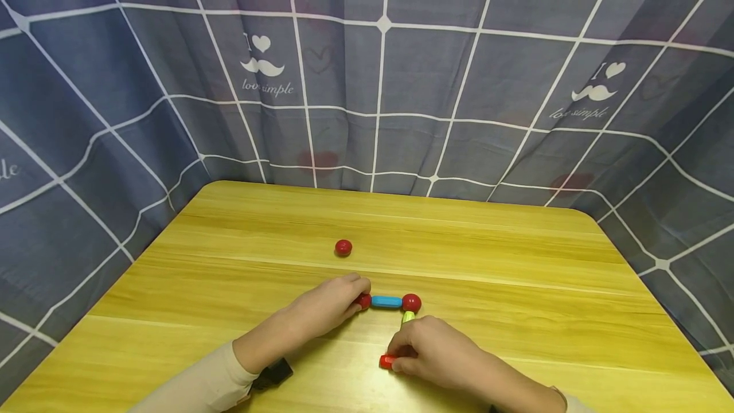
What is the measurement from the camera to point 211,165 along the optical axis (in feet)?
2.28

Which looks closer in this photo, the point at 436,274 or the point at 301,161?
the point at 436,274

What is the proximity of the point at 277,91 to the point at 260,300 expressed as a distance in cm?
43.3

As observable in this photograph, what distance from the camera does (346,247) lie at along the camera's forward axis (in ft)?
1.75

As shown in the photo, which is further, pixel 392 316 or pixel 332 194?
pixel 332 194

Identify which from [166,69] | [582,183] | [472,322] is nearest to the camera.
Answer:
[472,322]

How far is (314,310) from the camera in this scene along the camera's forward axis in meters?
0.34

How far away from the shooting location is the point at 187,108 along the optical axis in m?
0.59

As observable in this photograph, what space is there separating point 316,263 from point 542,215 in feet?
1.89

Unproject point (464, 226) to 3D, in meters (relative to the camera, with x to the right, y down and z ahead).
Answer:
(0.225, 0.054, 0.628)

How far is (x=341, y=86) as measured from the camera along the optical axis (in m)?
0.52

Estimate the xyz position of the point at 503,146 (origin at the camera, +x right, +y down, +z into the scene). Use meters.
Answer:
(0.291, -0.144, 0.576)

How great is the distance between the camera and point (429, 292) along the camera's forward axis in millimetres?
494

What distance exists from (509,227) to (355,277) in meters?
0.43

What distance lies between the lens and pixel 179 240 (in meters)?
0.55

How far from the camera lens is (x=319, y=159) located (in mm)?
645

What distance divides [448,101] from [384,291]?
42.1 centimetres

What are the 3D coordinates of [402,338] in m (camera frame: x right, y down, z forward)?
(0.045, 0.199, 0.360)

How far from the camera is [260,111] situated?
0.57m

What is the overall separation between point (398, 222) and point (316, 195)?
22.4 cm

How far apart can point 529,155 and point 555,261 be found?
26.1 cm

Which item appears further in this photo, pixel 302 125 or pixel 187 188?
pixel 187 188

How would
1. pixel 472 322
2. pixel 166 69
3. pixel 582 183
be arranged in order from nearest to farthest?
pixel 472 322 → pixel 166 69 → pixel 582 183
